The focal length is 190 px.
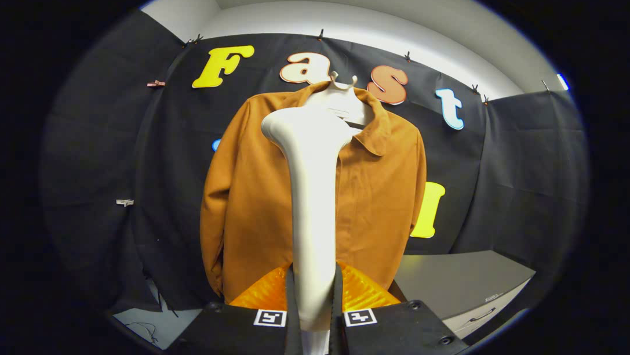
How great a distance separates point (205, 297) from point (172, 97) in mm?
1214

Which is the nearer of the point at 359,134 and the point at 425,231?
the point at 359,134

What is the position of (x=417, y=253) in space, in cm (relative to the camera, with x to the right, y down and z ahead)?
(51.3, 43.3, 78.4)

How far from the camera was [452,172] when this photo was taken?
2.558 feet

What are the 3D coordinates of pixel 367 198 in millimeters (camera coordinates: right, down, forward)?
(95, 43, 333)

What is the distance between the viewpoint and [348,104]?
36.3cm

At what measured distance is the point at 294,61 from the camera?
0.744 metres

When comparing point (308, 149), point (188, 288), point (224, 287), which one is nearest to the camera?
point (308, 149)

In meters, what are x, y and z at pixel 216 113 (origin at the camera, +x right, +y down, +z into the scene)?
(-0.427, -0.318, 0.703)

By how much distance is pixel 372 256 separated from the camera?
322 mm

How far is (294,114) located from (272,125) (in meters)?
0.019

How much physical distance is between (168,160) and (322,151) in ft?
2.843

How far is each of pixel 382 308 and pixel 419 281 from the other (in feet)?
1.194

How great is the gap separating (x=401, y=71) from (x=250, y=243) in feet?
3.483

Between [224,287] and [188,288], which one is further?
[188,288]

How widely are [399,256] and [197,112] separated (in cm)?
94.7

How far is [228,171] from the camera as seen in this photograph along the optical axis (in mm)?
330

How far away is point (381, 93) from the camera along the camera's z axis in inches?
29.83

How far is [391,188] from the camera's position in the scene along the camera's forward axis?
0.337 metres

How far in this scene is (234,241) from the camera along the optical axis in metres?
0.305

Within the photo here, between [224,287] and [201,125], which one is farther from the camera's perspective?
[201,125]

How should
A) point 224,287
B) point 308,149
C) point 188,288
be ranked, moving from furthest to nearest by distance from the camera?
1. point 188,288
2. point 224,287
3. point 308,149

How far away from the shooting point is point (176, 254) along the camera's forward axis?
2.177 feet
